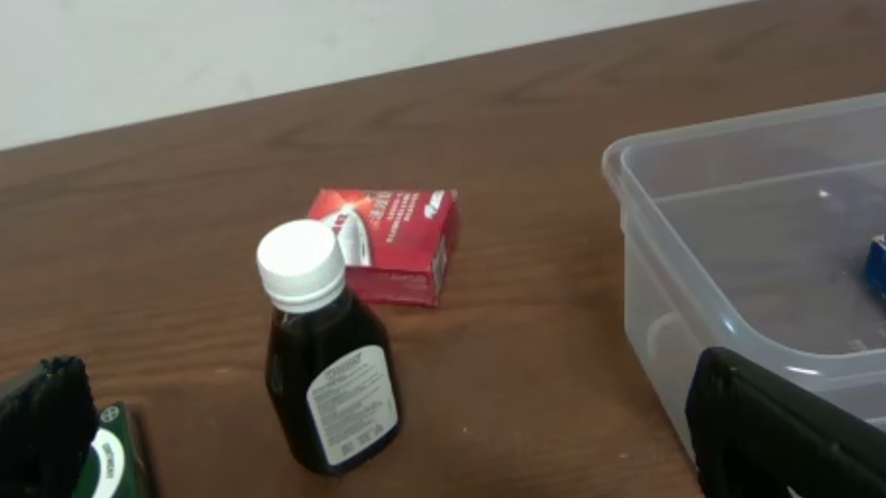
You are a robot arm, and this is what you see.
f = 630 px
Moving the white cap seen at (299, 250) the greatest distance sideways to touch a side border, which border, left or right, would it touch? right
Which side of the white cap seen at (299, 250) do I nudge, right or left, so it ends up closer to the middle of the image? left
